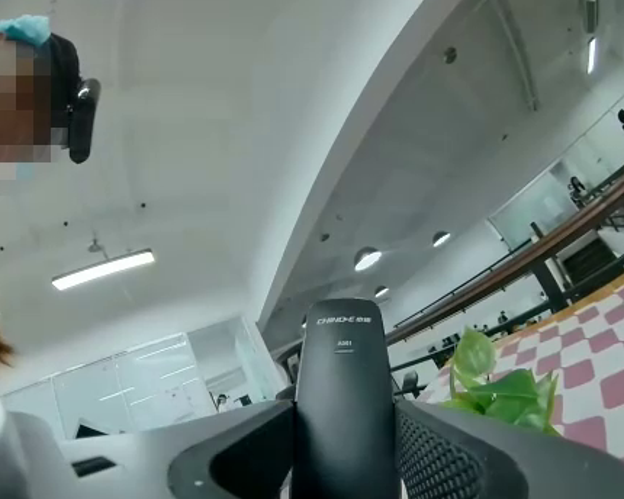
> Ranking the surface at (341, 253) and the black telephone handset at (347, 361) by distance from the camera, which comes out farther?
surface at (341, 253)
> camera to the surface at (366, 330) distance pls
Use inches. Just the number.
4.7
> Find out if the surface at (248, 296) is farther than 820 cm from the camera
no
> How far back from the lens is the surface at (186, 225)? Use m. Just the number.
3.069
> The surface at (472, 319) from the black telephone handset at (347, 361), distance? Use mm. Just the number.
6683
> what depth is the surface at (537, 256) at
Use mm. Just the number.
568
